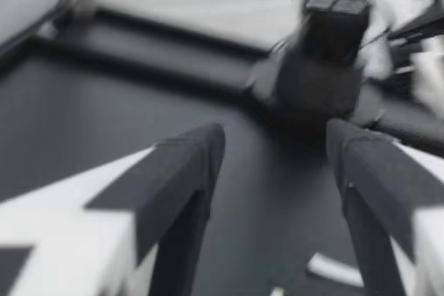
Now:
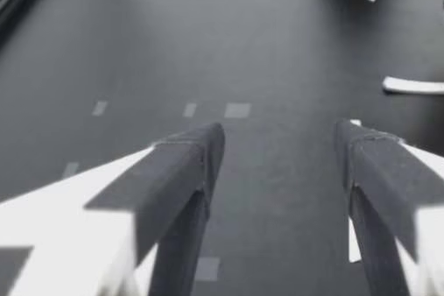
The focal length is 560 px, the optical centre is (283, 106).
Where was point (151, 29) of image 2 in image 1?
[94, 152]
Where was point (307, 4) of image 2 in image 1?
[250, 167]
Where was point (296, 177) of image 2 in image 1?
out of view
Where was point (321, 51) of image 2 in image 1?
[254, 218]
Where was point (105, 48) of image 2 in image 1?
[43, 161]
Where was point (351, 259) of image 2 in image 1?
out of view
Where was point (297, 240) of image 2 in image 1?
out of view
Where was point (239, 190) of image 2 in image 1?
out of view
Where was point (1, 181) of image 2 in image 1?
out of view
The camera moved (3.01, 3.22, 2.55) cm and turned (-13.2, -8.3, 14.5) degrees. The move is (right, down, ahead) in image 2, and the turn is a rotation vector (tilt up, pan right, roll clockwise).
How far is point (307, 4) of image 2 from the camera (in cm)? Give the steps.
Match in image 1: (250, 167)
Lens distortion: small
Corrected for the turn = (250, 167) rotated by (13.2, 8.3, -14.5) degrees = (331, 35)
Shift in y = 35 - 4 = 31 px
Pixels from centre = 35 - 106 = -71 px
Depth = (focal length * move down - pixels from centre * move ahead) / shift = (560 * 3.22 - (-71) * 2.55) / 31 = (1803.2 - (-181.05)) / 31 = 1984.25 / 31 = 64.0 cm
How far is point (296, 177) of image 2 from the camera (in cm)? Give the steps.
Match in image 1: out of view, so can't triangulate
Estimated depth ≈ 45.9 cm
